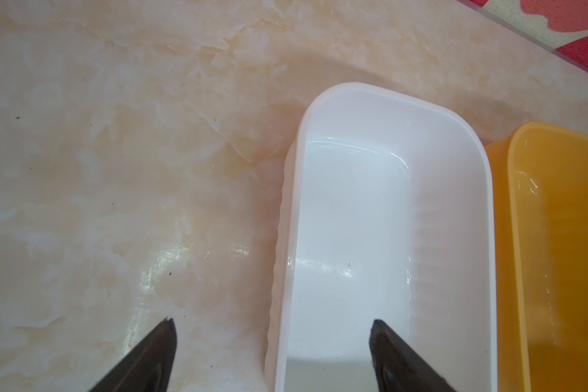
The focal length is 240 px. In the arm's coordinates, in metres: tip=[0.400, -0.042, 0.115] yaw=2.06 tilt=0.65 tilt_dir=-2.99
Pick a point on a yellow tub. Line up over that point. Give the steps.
Yellow tub: pixel (555, 170)
Going straight down, the gripper lands at: (239, 281)
Error right in the image ≈ 0.313 m
Error up in the image ≈ 0.092 m
Image right, in the arm's axes = (cos(yaw), sin(yaw)) = (cos(2.06), sin(2.06)) = (-0.470, 0.883)
Image up, in the arm's axes = (-sin(yaw), cos(yaw)) = (-0.883, -0.470)
Move = error right · image right + error up · image up = 0.313 · (-0.470, 0.883) + 0.092 · (-0.883, -0.470) = (-0.228, 0.233) m
New position = tip + move = (0.400, -0.042) + (-0.228, 0.233) = (0.172, 0.191) m
Distance to move = √((-0.228)² + 0.233²) = 0.326 m
Already lined up (within 0.02 m)? 0.326 ≥ 0.02, so no
